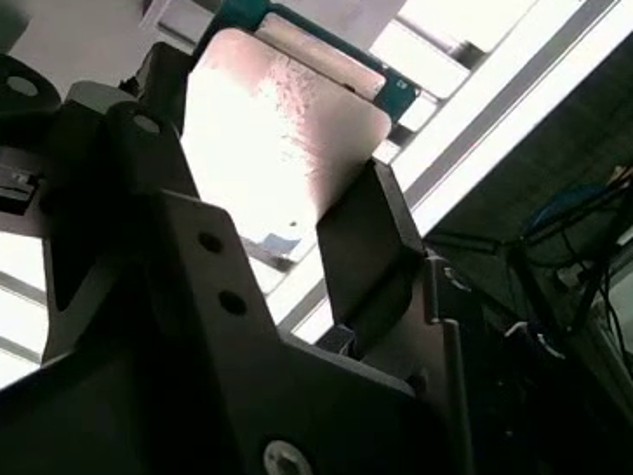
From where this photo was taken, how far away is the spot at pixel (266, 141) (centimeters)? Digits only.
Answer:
14.5
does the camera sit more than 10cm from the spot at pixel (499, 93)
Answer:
Yep
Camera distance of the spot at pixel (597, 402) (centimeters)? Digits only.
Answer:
11.2
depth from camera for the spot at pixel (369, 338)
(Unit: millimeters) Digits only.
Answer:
132
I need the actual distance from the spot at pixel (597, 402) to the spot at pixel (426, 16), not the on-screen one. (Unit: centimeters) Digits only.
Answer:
17.0
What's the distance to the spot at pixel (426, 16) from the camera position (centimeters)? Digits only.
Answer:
24.7
